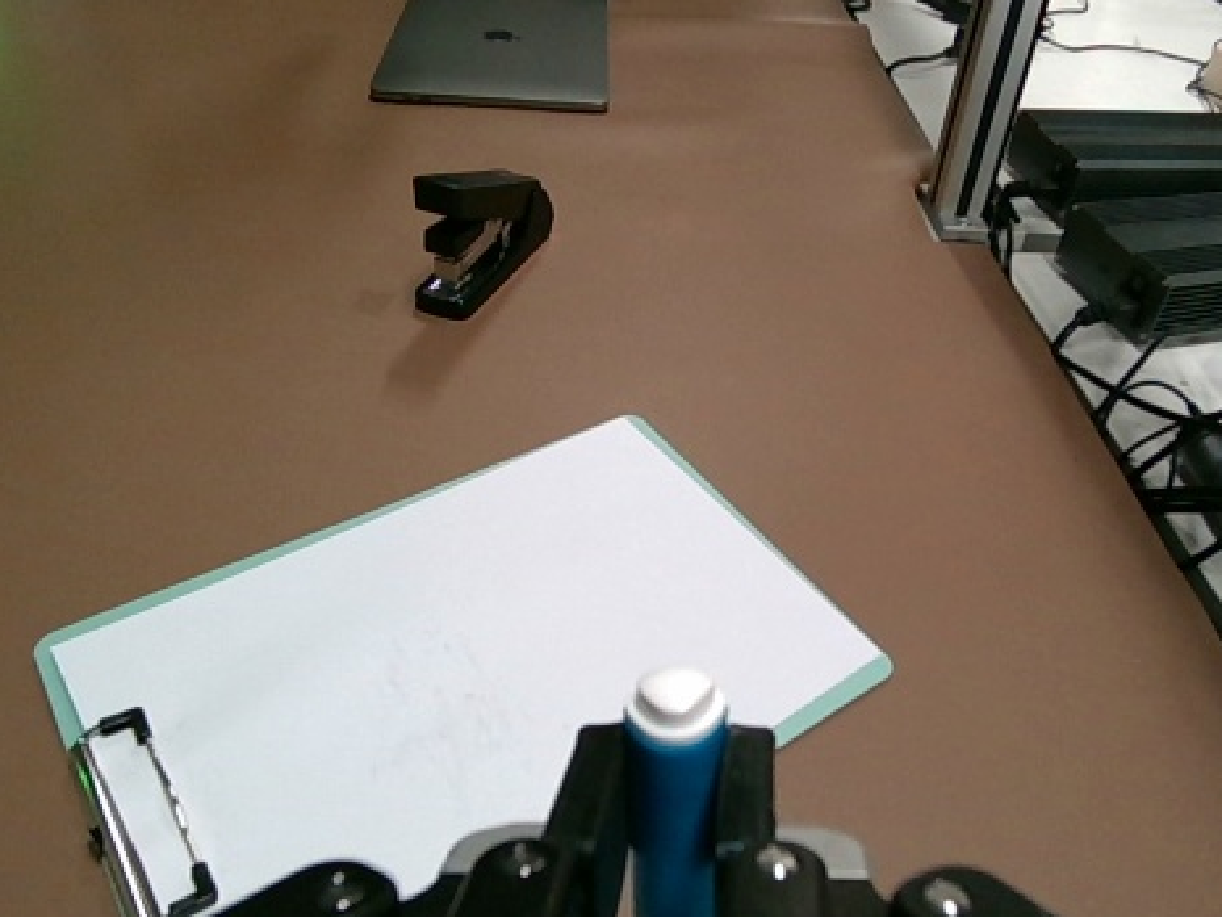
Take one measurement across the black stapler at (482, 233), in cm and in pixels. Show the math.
True size ≈ 8.4 cm
Edge pixels: (481, 171), (484, 300)
Size in pixels = √((484 − 481)² + (300 − 171)²) = 129 px
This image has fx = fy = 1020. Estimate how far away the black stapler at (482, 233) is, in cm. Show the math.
Depth = focal length × true size / size in pixels = 1020 × 8.4 / 129 = 66.4 cm
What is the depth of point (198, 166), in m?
0.775
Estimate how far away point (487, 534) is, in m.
0.511
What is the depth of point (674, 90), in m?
1.001
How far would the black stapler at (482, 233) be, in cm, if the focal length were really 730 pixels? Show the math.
Depth = focal length × true size / size in pixels = 730 × 8.4 / 129 = 47.5 cm
